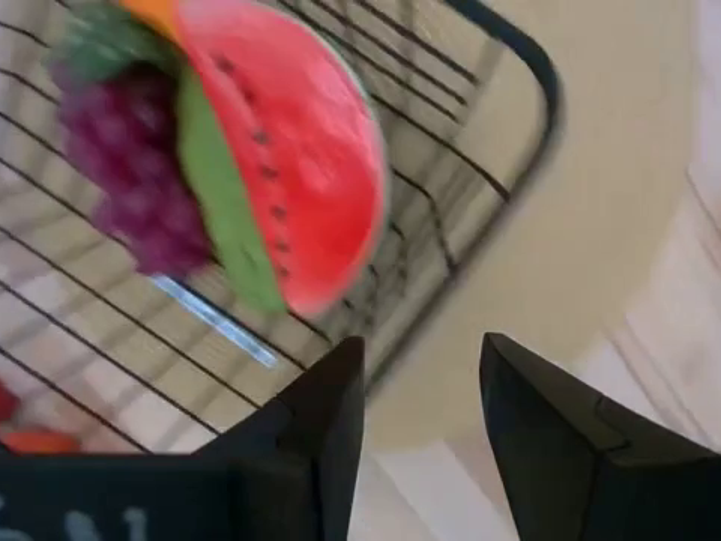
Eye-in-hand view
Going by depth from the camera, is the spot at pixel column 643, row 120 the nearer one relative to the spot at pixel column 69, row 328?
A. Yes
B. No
A.
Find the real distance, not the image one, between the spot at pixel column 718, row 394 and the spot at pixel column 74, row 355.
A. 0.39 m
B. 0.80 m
A.
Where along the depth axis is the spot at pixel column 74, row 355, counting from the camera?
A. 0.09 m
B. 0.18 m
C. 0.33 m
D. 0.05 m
C.
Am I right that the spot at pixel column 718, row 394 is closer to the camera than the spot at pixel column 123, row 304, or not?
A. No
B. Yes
B.
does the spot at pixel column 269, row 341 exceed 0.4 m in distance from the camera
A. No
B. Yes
A.
